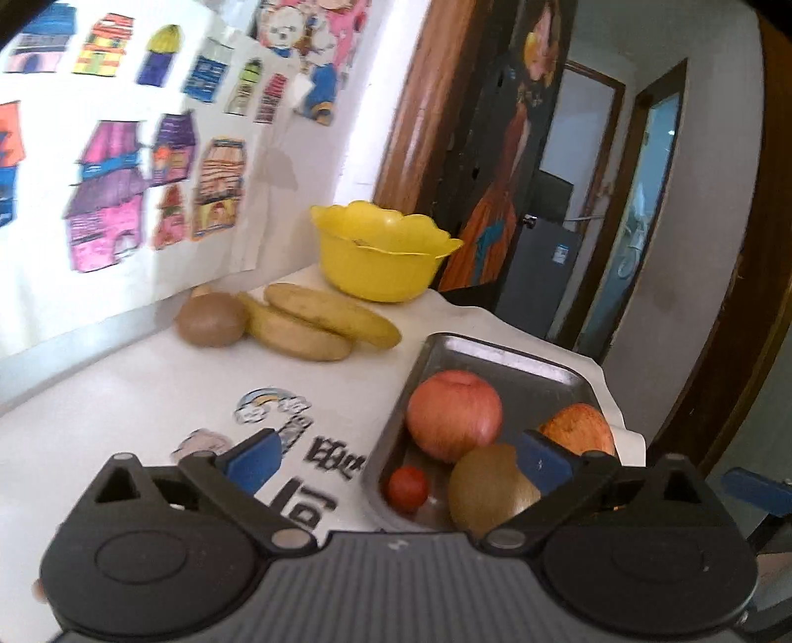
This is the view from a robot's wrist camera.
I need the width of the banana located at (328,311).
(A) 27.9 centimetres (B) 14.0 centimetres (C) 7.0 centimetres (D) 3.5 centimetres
(D)
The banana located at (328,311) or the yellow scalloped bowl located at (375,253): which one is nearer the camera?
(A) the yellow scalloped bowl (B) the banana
(B)
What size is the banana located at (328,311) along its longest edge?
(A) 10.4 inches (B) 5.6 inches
(B)
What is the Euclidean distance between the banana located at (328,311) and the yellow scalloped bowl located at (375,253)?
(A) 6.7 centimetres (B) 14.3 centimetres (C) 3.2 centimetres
(B)
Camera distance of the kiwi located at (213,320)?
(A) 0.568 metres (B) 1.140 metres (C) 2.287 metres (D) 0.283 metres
(D)
